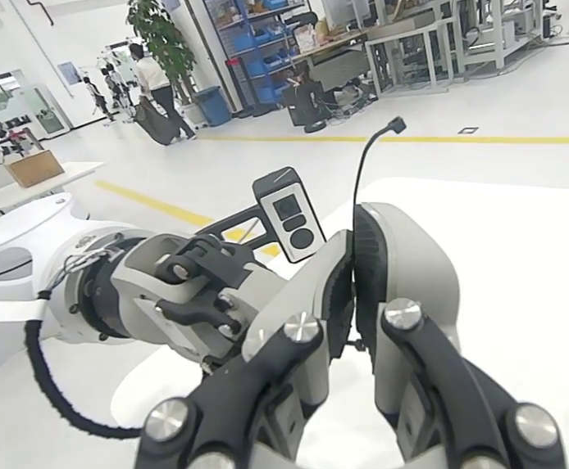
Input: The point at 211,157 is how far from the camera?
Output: 163.3 inches
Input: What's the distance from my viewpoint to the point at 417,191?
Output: 25.6 inches
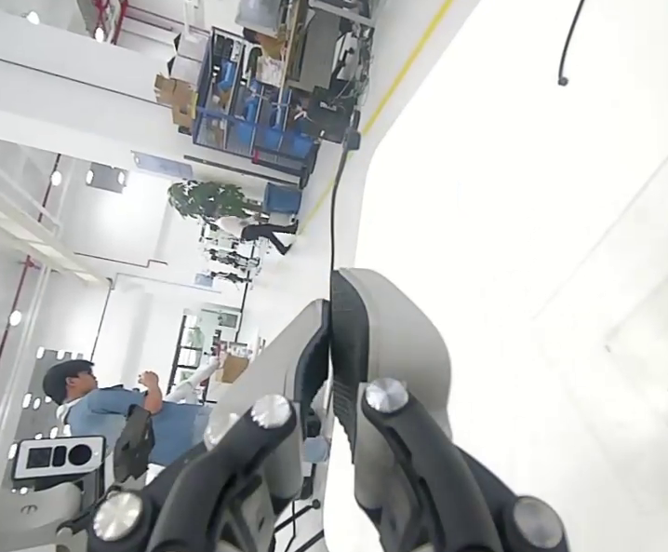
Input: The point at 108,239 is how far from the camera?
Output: 237.6 inches
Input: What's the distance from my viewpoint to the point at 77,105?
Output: 170.0 inches
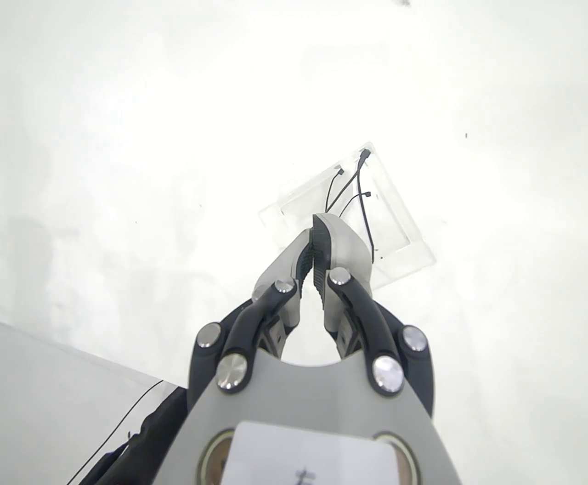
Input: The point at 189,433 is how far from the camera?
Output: 1.9 inches
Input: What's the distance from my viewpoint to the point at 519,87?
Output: 5.7 inches
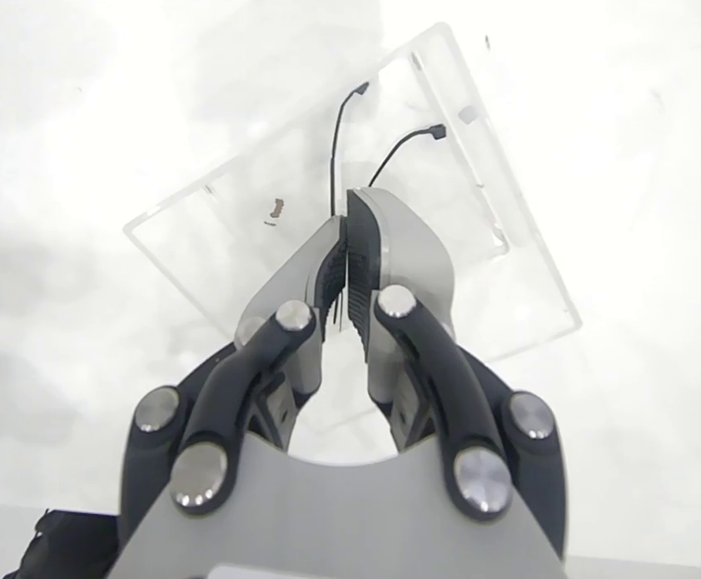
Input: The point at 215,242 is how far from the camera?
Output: 5.7 inches
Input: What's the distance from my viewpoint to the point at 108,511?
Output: 9.9 inches
